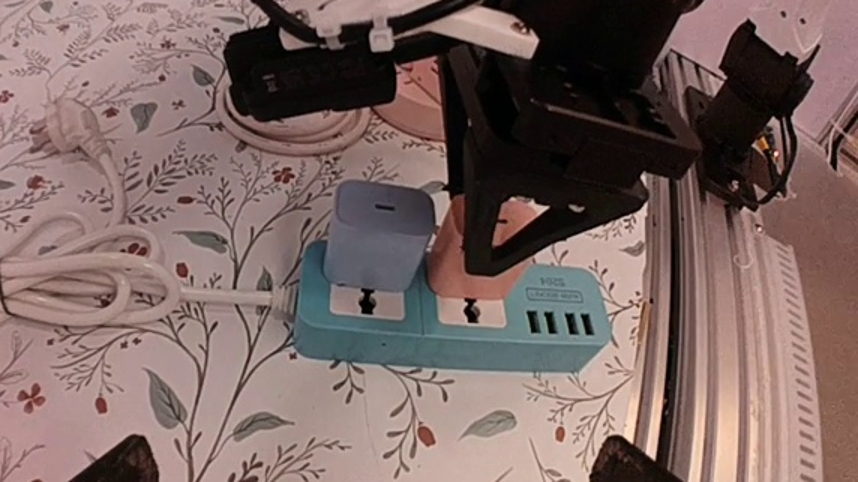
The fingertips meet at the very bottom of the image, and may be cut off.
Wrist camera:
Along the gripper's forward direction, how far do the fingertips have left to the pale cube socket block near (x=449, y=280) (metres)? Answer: 0.133m.
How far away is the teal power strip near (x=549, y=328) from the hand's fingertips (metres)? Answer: 0.170m.
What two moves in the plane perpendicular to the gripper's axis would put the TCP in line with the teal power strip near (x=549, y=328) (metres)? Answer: Right by 0.086m, down by 0.066m.
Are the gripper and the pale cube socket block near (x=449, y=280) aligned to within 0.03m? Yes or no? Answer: No.
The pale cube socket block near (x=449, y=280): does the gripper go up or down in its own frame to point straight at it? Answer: Down.
